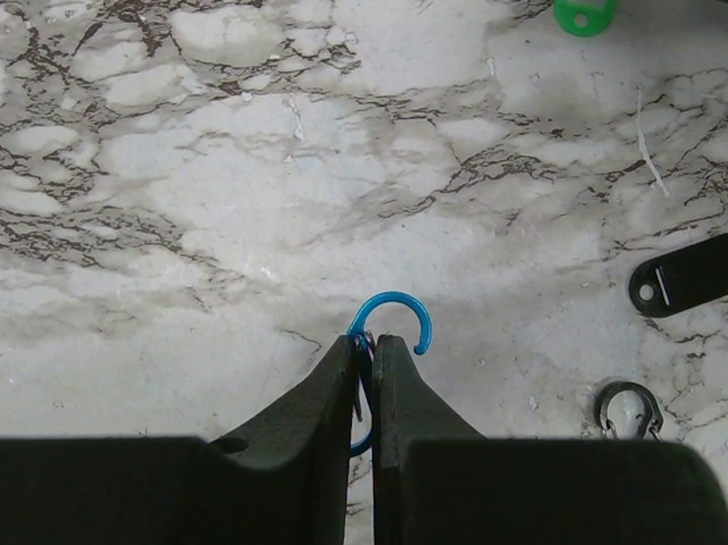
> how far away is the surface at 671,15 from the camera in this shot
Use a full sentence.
The distance between the camera and the surface at 671,15 comes out to 19.0 centimeters.
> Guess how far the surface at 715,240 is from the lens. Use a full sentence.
The surface at 715,240 sits 18.2 centimeters from the camera.
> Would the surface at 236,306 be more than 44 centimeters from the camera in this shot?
Nope
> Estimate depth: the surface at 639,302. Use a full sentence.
Looking through the camera, the surface at 639,302 is about 18.3 centimeters away.
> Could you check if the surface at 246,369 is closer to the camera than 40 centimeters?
Yep
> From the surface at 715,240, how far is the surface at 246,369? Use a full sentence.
The distance separating the surface at 715,240 and the surface at 246,369 is roughly 17.6 centimeters.
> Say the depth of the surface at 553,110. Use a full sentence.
The distance from the camera to the surface at 553,110 is 18.9 centimeters.
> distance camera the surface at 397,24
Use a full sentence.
Seen from the camera, the surface at 397,24 lies at a depth of 19.1 centimeters.
